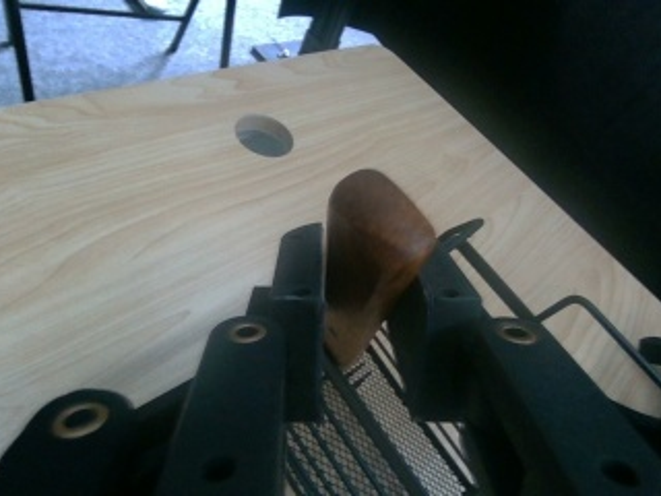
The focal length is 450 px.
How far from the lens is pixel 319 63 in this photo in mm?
466

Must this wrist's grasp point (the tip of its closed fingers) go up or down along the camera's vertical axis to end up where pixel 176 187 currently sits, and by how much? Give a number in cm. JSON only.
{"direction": "up", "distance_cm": 4.9}

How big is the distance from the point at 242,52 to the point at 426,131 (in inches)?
46.19

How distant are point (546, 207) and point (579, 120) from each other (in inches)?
33.62

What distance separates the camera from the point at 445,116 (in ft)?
1.632

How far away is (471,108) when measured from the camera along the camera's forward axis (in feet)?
4.405

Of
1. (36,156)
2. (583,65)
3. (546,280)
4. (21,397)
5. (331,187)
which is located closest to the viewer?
(21,397)

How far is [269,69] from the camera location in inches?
16.80

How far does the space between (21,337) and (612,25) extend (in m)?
1.286

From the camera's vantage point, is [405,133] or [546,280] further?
[405,133]

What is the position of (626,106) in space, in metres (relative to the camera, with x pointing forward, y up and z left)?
(1.083, 0.336, -0.702)

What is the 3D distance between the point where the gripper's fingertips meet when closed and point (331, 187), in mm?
257

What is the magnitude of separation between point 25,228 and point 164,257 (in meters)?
0.078

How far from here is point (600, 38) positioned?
1.074 meters

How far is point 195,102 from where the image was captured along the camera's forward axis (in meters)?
0.361

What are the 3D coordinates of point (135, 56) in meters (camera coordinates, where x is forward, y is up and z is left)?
(1.246, 0.546, 0.557)

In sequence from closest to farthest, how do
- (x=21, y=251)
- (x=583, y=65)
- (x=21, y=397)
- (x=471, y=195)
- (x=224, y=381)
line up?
(x=224, y=381) → (x=21, y=397) → (x=21, y=251) → (x=471, y=195) → (x=583, y=65)

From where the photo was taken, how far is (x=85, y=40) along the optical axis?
3.968ft

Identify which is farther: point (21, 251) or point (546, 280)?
point (546, 280)

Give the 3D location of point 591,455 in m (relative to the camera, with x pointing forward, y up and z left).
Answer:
(0.050, -0.023, -0.029)

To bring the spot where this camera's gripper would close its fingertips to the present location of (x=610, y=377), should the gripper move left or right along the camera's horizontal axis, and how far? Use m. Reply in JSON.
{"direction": "right", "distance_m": 0.214}

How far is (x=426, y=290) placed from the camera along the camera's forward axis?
0.080 meters

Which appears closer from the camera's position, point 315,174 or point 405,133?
point 315,174

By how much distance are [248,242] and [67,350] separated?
0.125 m

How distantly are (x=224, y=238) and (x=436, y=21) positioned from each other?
1281 mm

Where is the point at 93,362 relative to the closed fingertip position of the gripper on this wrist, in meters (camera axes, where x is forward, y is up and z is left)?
(0.109, -0.052, 0.126)

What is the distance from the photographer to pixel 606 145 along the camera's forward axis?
1137 mm
